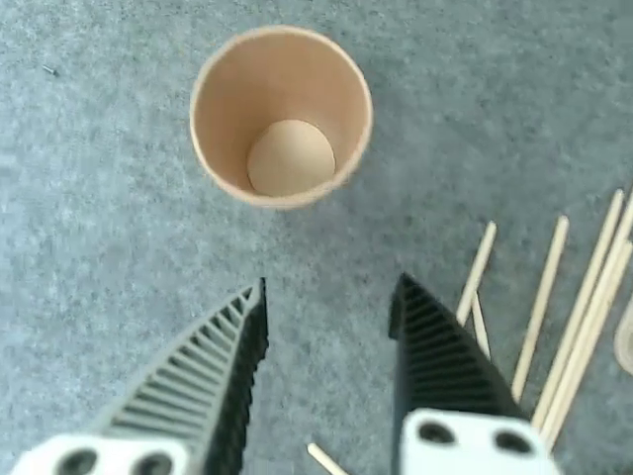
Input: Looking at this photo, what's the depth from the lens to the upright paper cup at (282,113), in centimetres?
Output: The depth is 26.5 centimetres.
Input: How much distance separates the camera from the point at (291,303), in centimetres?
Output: About 26.3 centimetres from the camera.
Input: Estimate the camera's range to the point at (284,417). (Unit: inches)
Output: The camera is 10.1 inches from the point at (284,417).
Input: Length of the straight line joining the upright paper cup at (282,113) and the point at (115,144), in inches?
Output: My estimate is 3.9 inches.
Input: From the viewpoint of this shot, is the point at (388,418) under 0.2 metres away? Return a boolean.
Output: false
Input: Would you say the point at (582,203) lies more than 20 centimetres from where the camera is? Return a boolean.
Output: true
